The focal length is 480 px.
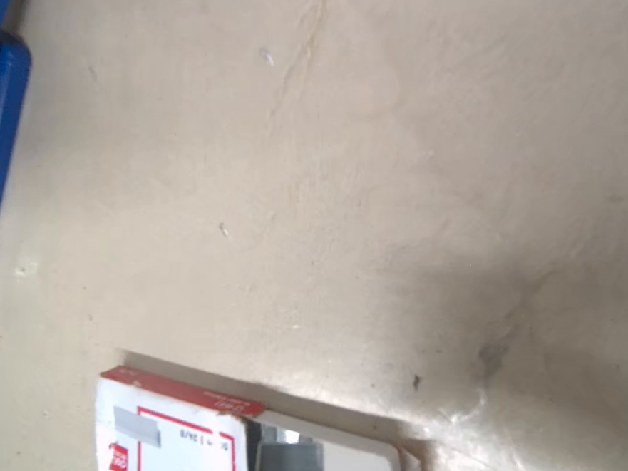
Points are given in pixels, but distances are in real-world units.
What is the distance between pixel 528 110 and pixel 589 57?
1.6 centimetres

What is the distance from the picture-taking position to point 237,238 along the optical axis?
158mm

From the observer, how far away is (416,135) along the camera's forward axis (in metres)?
0.129

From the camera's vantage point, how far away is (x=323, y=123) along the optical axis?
0.463 ft

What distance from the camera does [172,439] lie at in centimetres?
16.2

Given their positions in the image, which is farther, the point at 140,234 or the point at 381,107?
the point at 140,234

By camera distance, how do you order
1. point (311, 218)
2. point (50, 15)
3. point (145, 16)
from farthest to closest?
point (50, 15), point (145, 16), point (311, 218)

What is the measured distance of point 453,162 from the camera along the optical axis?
12.5cm

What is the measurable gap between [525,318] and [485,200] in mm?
29

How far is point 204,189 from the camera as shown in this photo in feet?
0.535

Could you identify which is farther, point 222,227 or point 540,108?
point 222,227

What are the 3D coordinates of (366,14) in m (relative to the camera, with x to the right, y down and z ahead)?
(0.015, -0.056, 0.133)

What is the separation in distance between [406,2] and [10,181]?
7.19 inches

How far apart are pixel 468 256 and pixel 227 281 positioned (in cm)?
7.9

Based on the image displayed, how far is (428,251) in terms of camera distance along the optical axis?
0.129 m

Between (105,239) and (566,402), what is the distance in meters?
0.164

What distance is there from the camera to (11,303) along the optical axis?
22.0cm

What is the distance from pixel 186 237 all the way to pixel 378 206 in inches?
2.81

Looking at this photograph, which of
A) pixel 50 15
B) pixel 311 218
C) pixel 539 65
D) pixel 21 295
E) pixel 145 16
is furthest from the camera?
pixel 21 295

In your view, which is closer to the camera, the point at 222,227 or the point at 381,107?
the point at 381,107

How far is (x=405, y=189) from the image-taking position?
131 millimetres

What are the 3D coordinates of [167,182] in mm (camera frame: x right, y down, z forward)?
(-51, -17, 171)

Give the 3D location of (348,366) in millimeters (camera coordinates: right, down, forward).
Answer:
(10, 37, 143)
